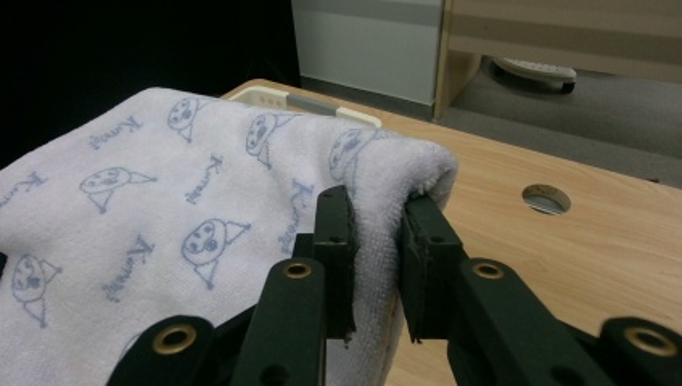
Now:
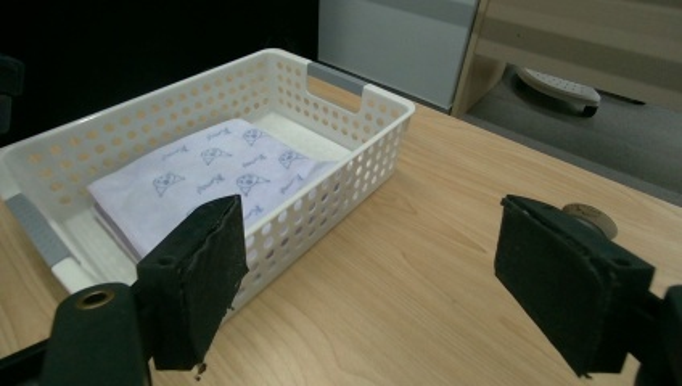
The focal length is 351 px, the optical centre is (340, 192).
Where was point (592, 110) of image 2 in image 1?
[570, 86]
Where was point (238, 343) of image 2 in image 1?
hidden
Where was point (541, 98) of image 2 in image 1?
[520, 82]
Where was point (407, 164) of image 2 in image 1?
hidden
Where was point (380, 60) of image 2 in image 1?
[360, 68]
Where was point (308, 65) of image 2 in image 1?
[286, 97]
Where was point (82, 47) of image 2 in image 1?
[80, 100]
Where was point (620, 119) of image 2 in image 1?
[598, 91]
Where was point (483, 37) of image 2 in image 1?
[453, 34]
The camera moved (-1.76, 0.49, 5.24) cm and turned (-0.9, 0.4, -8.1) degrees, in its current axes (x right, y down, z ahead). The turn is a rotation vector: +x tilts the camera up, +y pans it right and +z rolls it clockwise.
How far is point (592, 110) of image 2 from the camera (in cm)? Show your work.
Same point in image 1: (570, 86)
Lens distortion: small
With the camera's turn undone = (570, 86) rotated by (0.9, -0.4, 8.1) degrees = (580, 114)
Disparity in x = 580 - 592 = -12 px
Pixels from centre = 580 - 340 = 240 px
Depth = (focal length × move right - pixels from centre × move ahead) / disparity = (351 × (-1.76) - 240 × 5.24) / (-12) = (-617.76 - 1257.6) / (-12) = -1875.36 / (-12) = 156.3 cm
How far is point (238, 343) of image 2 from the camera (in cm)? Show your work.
Same point in image 1: hidden, so can't triangulate
Depth ≈ 24.6 cm
